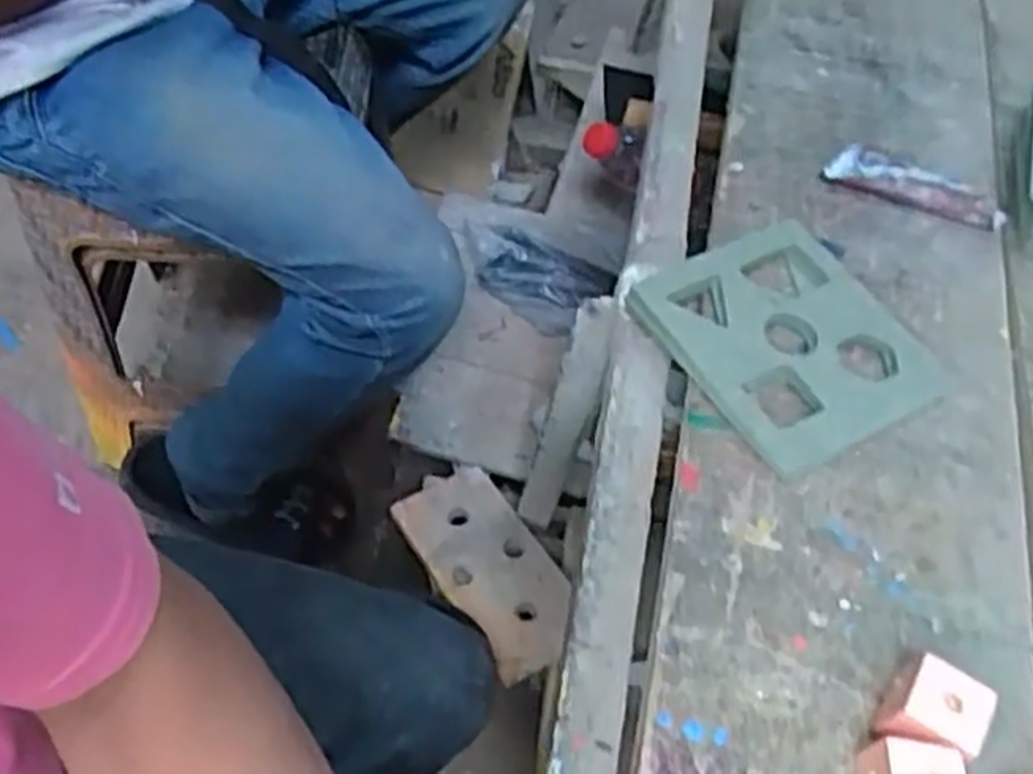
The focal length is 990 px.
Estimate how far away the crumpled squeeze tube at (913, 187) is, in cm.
62.6
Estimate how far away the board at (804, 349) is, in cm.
54.7
